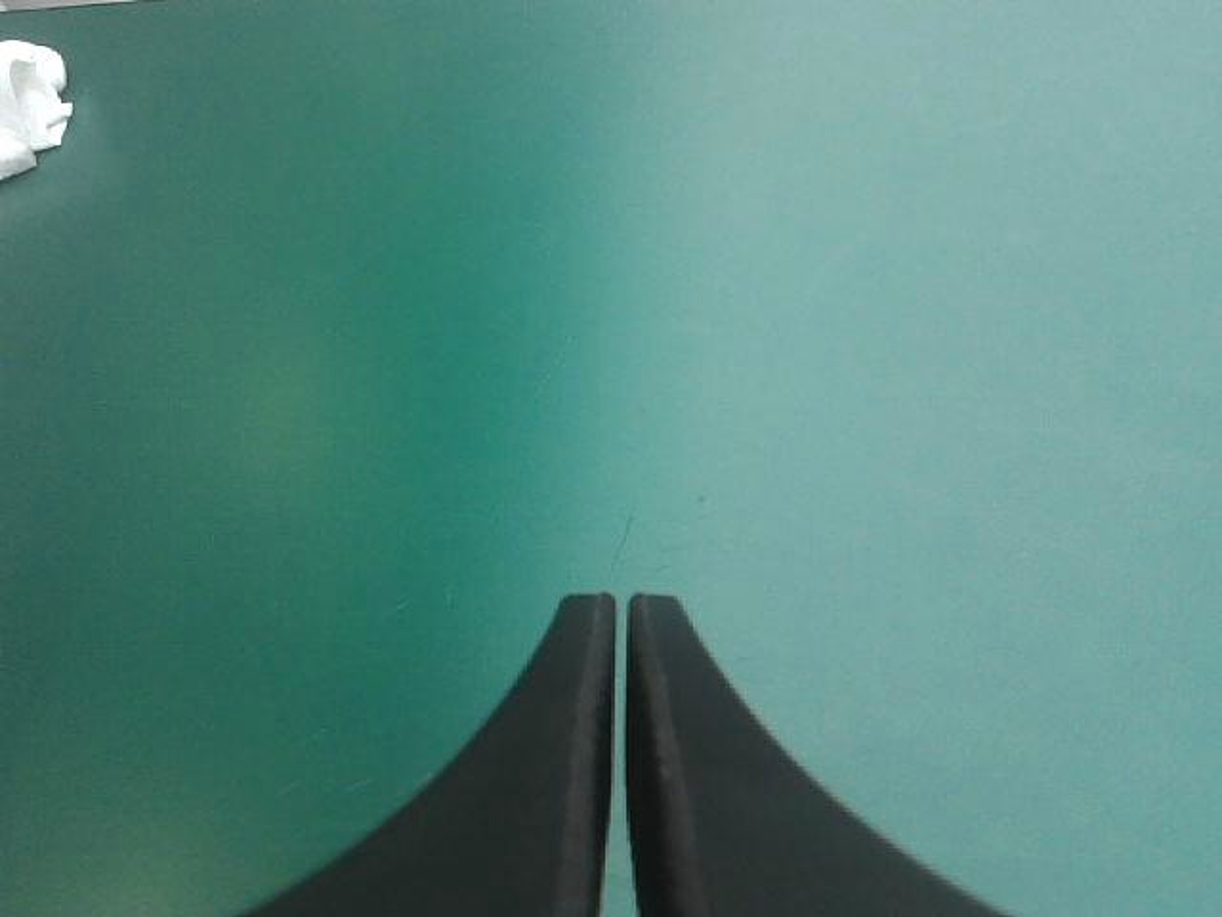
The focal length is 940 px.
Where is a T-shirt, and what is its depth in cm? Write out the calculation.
Position in the image: (31, 92)
Edges: (36, 44), (36, 165)
Size in the image = 165 - 44 = 121 px
True size ≈ 8.3 cm
Depth = focal length × true size / size in the image = 940 × 8.3 / 121 = 64.5 cm
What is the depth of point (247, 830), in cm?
40.2
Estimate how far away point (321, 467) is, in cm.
48.4
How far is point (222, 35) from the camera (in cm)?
66.8
